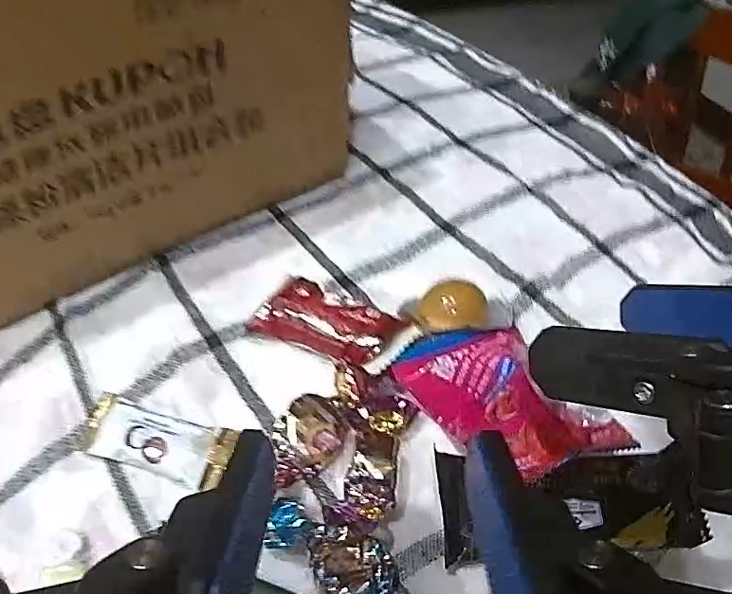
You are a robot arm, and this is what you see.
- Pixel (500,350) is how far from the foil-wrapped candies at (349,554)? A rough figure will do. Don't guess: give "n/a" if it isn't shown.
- approximately 3 in
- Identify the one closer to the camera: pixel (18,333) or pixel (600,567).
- pixel (600,567)
